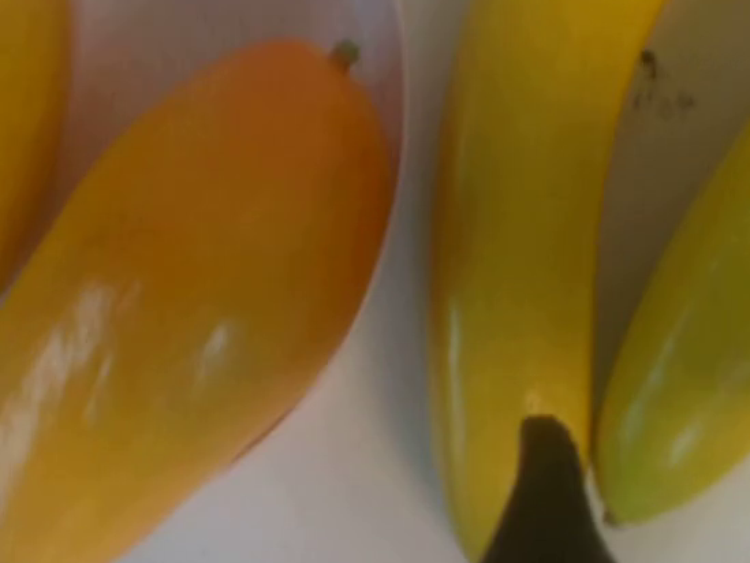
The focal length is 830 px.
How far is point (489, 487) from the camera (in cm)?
18.3
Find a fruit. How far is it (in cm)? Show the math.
Location: (193, 289)
Edge pixels: (58, 220), (267, 429)
Apparent size = sqrt((267 - 58)^2 + (429 - 220)^2) = 296 px
Real size ≈ 5.9 cm
Distance = focal length * real size / apparent size = 830 * 5.9 / 296 = 16.5 cm
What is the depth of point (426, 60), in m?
0.212
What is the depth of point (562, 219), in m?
0.179
